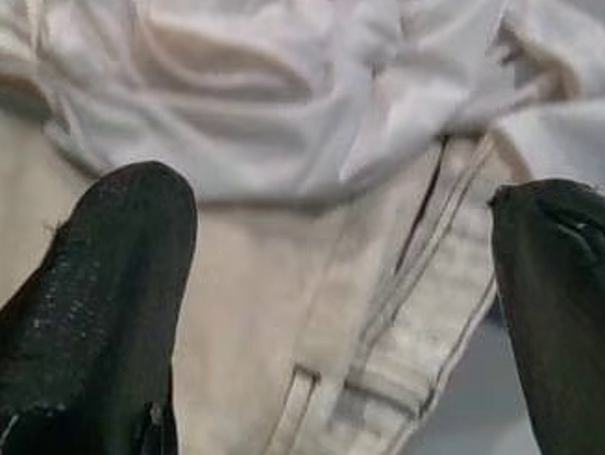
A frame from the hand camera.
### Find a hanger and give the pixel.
Can't see any hanger.

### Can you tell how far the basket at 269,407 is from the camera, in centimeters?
Basket not visible.

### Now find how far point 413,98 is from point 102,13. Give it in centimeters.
About 12.8 cm.

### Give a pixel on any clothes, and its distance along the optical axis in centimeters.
239,56, 26.9 cm

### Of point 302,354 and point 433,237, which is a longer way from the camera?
Point 433,237.

